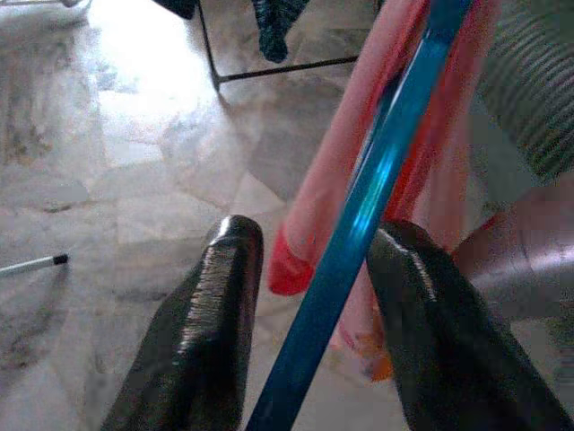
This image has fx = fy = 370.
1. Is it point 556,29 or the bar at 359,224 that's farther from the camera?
Point 556,29
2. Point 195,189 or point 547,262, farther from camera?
Point 195,189
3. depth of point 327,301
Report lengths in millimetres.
79 millimeters
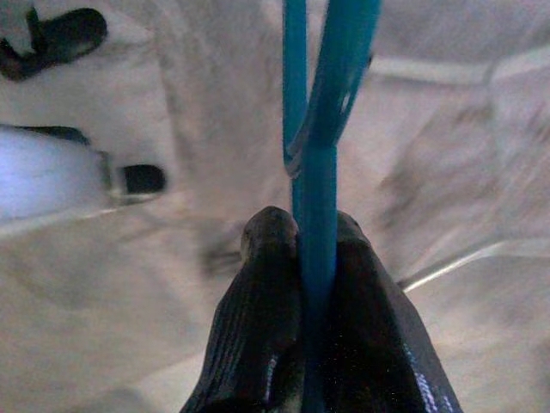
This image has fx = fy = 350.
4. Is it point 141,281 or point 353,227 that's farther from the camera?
Point 141,281
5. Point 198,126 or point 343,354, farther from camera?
Point 198,126
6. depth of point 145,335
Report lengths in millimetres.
643 millimeters
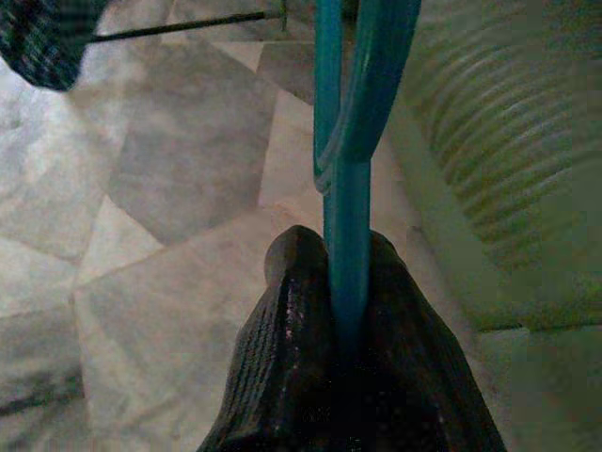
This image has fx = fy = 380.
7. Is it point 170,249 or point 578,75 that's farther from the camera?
Point 170,249
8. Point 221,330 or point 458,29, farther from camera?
Point 221,330
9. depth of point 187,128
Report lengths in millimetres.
825 millimeters
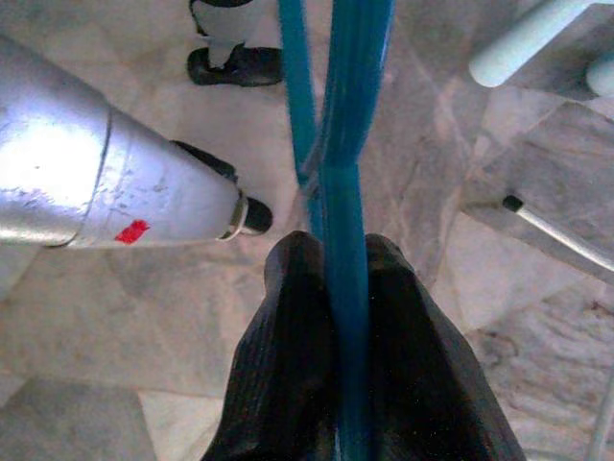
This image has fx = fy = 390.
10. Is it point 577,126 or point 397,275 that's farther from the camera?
Point 577,126
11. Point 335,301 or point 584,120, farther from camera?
Point 584,120
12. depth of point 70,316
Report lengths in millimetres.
694 millimeters
